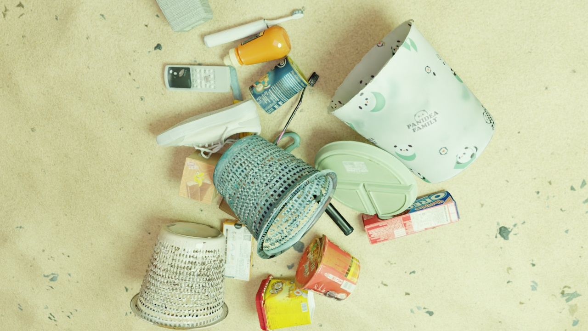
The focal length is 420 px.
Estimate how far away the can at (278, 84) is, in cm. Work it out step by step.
Edge pixels: (257, 103), (299, 68)
Actual span across the view ~ 11.6 cm
Apparent span = sqrt((299 - 257)**2 + (103 - 68)**2) = 55 px
Depth = focal length * actual span / apparent span = 420 * 11.6 / 55 = 88.6 cm
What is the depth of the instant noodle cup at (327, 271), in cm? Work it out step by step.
Edge pixels: (300, 259), (358, 276)
Actual span across the view ~ 14.3 cm
Apparent span = sqrt((358 - 300)**2 + (276 - 259)**2) = 60 px
Depth = focal length * actual span / apparent span = 420 * 14.3 / 60 = 100.1 cm
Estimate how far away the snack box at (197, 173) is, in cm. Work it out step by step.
Edge pixels: (199, 150), (199, 201)
Actual span across the view ~ 11.7 cm
Apparent span = 201 - 150 = 51 px
Depth = focal length * actual span / apparent span = 420 * 11.7 / 51 = 96.4 cm
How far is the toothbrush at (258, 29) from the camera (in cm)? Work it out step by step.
Edge pixels: (204, 42), (303, 14)
Actual span across the view ~ 22.1 cm
Apparent span = sqrt((303 - 204)**2 + (42 - 14)**2) = 103 px
Depth = focal length * actual span / apparent span = 420 * 22.1 / 103 = 90.1 cm
